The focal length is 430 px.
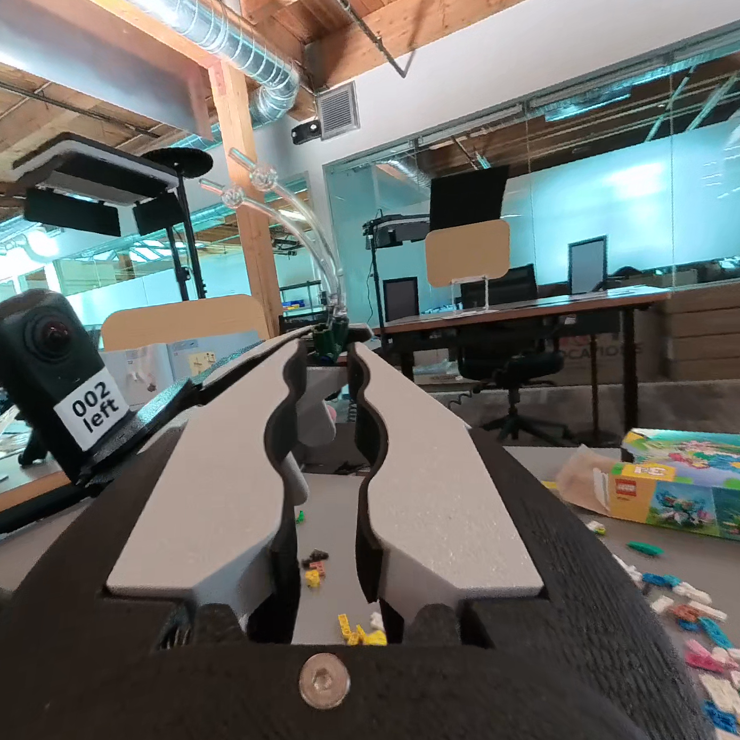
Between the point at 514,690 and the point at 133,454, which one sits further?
the point at 133,454

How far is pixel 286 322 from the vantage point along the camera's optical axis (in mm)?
3301

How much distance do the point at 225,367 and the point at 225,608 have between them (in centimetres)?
16.5

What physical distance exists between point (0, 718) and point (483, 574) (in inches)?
2.56

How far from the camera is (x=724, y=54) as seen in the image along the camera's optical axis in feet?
10.762

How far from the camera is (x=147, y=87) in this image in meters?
2.644

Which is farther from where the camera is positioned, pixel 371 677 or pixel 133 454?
pixel 133 454

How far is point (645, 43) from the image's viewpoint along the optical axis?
331.6 centimetres

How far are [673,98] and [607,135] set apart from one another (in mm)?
418

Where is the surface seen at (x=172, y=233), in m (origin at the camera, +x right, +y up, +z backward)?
(-0.518, 0.349, -1.067)

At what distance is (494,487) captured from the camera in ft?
0.272

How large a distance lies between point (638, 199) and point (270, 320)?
295.4 centimetres

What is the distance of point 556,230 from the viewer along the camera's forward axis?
377.6 cm

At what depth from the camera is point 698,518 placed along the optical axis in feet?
1.683

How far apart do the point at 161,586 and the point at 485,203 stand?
1.895 m

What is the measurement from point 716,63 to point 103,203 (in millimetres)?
4121

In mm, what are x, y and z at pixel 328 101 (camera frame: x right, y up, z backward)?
(-443, 2541, -4153)

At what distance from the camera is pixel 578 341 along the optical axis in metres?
3.975

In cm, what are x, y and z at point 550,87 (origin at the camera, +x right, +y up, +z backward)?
(135.0, 217.7, -356.8)

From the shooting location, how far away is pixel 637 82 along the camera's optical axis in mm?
3480
